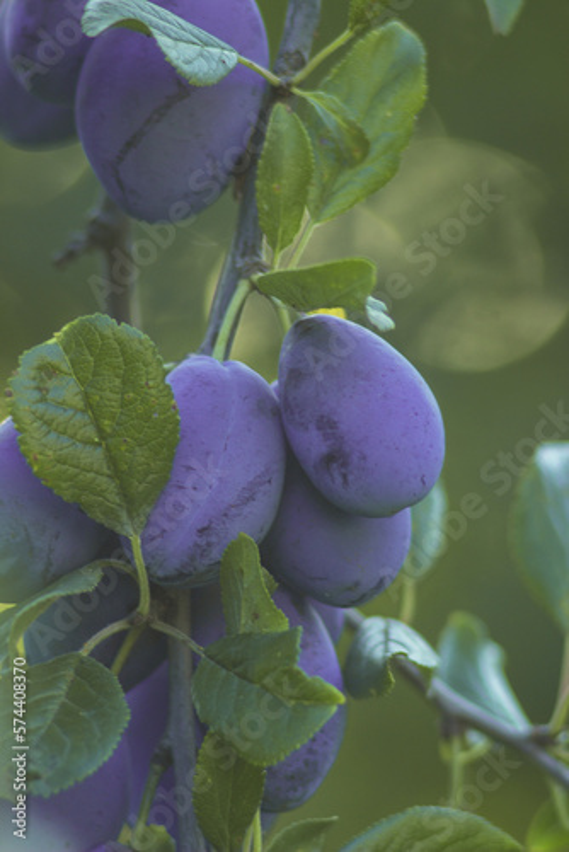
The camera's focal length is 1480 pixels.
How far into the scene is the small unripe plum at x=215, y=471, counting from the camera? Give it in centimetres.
28.5 centimetres.
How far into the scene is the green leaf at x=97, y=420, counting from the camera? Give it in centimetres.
27.5 centimetres.
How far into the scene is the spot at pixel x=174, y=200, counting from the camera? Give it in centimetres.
33.6 centimetres.
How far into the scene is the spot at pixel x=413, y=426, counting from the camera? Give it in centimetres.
29.1 centimetres.
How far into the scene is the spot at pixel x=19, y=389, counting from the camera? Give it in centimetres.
27.3 centimetres.
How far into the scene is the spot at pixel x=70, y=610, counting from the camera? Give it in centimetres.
29.7 centimetres.
